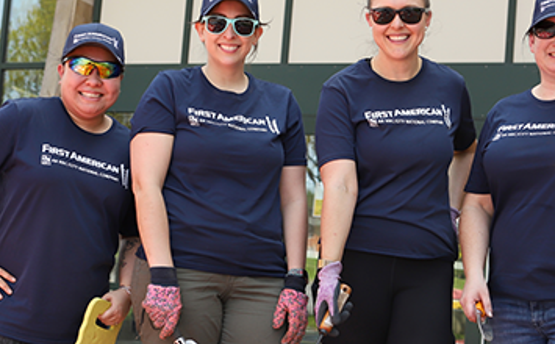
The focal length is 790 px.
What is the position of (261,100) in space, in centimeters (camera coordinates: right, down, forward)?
(-5, -24, 261)

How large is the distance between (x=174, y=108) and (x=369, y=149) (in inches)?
24.9

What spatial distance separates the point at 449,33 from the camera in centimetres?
670

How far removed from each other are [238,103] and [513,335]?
3.67ft

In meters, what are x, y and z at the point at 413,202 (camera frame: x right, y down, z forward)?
(0.43, 0.10, 2.46)

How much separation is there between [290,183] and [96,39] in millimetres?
822

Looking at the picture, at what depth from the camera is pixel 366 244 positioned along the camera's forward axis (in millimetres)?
2462

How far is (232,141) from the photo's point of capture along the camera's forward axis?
2466 mm

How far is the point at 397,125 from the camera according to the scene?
8.21 feet

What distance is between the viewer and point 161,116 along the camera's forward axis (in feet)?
8.11

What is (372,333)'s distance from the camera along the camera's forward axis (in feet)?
8.04

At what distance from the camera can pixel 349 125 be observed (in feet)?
8.28

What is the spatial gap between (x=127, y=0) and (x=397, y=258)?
616 centimetres

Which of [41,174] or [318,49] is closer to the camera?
[41,174]

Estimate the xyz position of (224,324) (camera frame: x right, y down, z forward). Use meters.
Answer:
(-0.16, 0.47, 2.49)

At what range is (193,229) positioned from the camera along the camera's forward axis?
7.96 feet

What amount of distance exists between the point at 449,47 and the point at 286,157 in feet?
14.5

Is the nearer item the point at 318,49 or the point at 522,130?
the point at 522,130

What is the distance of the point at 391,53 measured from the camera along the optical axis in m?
2.54

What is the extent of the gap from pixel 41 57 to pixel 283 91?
713 centimetres

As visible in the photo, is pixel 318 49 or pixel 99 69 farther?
pixel 318 49
